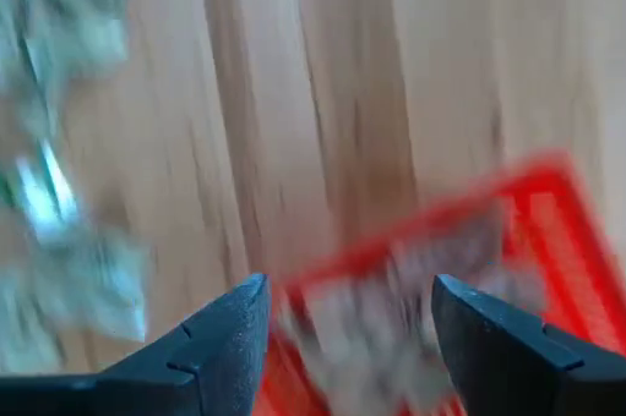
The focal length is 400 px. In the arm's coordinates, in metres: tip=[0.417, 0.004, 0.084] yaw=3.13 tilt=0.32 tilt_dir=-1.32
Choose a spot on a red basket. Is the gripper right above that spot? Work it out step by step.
Red basket: pixel (551, 237)
Where the gripper would land: (355, 247)
Offset right in the image ≈ 0.080 m
Offset up in the image ≈ 0.009 m
Image right, in the arm's axes = (cos(yaw), sin(yaw)) = (cos(3.13), sin(3.13)) = (-1.000, 0.012)
Image up, in the arm's axes = (-sin(yaw), cos(yaw)) = (-0.012, -1.000)
Move = offset right * image right + offset up * image up = 0.080 * (-1.000, 0.012) + 0.009 * (-0.012, -1.000) = (-0.080, -0.008) m
Goal = tip + move = (0.417, 0.004) + (-0.080, -0.008) = (0.337, -0.004) m
Length of the move = sqrt((-0.080)^2 + (-0.008)^2) = 0.080 m
Lined up (within 0.02 m)? 0.080 >= 0.02, so no
